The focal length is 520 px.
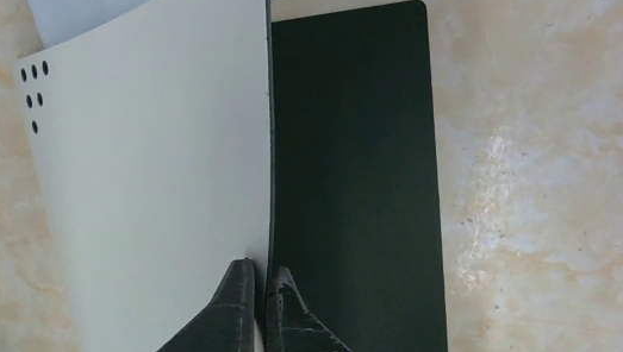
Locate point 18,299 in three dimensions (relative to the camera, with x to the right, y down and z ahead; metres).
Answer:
(-0.207, 0.086, 0.339)

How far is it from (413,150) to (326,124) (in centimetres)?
5.4

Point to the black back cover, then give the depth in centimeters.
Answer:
(356, 165), 31.8 centimeters

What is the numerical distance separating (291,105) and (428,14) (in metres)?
0.092

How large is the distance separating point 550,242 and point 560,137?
6.4 centimetres

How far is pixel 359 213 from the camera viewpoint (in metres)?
0.323

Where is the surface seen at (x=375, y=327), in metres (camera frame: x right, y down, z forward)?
(0.041, 0.100, 0.337)

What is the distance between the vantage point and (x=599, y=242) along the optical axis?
325 mm

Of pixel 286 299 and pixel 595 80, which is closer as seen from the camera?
pixel 286 299

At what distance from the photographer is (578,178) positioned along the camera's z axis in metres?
0.319

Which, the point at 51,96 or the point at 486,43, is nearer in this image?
the point at 51,96

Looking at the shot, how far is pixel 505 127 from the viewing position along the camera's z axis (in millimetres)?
314

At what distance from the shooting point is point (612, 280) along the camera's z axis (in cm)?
33.0

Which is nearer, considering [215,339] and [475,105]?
[215,339]

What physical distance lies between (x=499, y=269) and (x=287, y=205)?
13.8 centimetres

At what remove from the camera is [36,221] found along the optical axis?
0.328 metres

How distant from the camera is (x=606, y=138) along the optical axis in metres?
0.314

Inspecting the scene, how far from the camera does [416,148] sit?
316 mm
